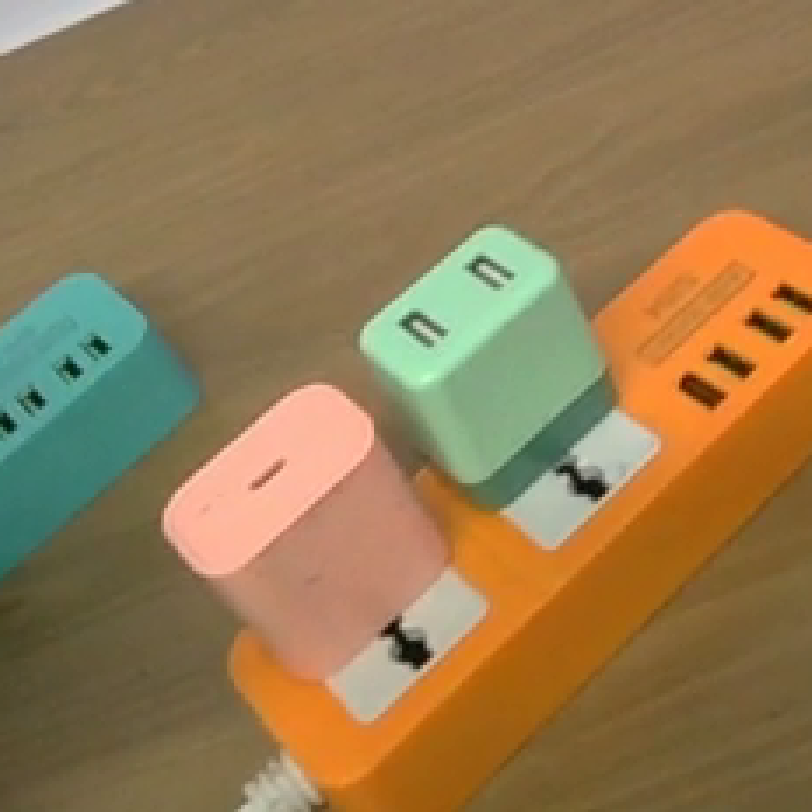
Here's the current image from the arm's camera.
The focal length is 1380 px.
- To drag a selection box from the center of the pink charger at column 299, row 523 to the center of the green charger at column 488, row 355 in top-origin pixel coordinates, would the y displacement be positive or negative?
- Negative
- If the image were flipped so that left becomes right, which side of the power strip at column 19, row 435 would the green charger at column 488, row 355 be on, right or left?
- Left
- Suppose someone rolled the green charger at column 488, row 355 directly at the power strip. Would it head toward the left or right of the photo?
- Left
